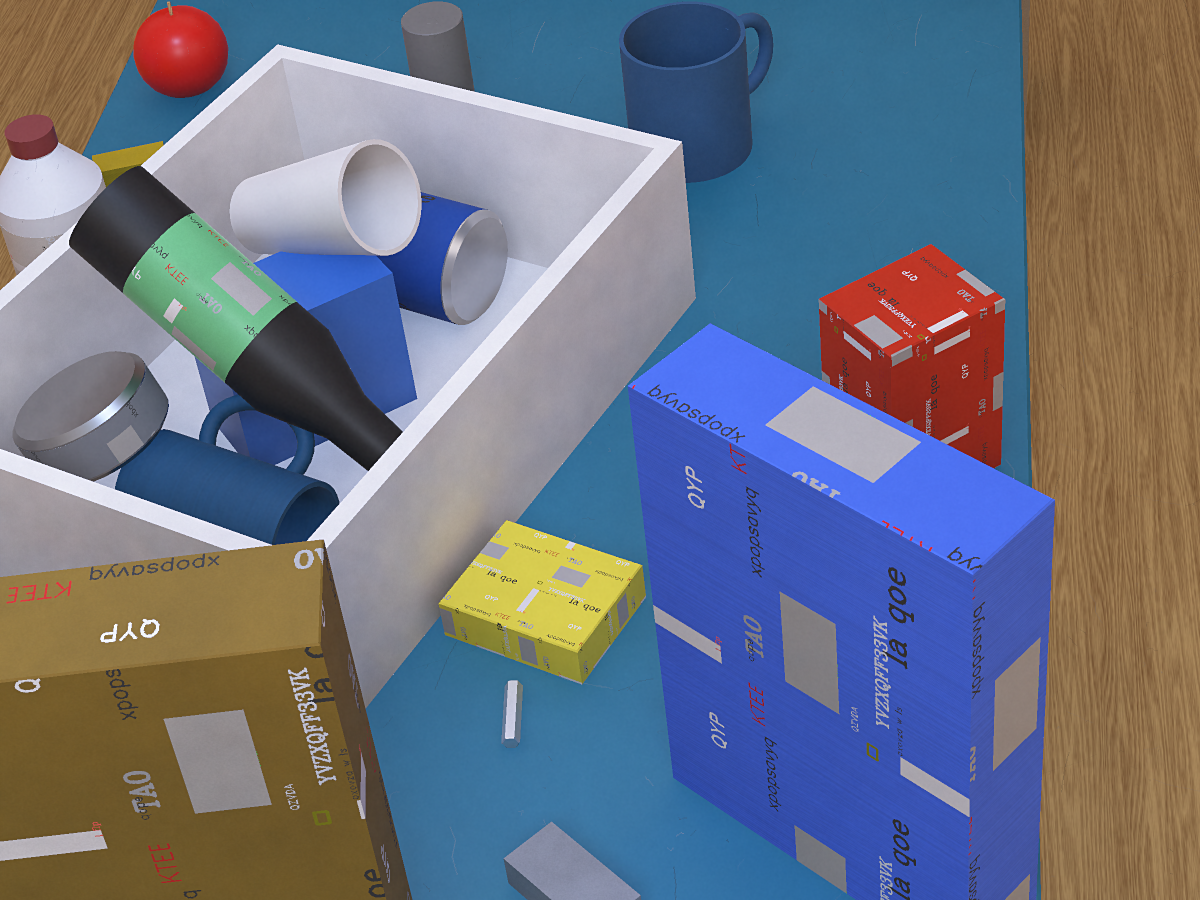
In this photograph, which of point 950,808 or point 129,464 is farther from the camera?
point 129,464

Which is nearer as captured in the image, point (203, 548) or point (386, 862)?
point (386, 862)

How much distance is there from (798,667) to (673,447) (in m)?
0.116

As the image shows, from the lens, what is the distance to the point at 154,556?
1205mm

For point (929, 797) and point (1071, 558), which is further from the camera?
point (1071, 558)

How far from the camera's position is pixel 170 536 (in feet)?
3.884

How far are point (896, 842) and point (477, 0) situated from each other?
2.980ft

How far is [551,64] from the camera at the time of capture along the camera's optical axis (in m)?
1.689

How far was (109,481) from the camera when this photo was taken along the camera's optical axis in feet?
4.560

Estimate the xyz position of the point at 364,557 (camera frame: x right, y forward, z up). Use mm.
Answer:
(-121, 1194, -55)

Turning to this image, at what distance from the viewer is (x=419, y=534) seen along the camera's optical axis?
1.238m

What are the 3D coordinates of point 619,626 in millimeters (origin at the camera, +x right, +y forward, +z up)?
(11, 1257, -96)

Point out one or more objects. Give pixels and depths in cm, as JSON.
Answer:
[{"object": "bottle", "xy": [228, 313], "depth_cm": 125.6}]

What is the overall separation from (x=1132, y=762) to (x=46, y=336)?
3.883 feet

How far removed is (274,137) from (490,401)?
34.6cm

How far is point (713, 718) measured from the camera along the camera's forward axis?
1116mm

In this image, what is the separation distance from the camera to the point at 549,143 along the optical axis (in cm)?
143.1

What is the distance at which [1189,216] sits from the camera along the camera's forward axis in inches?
108.14
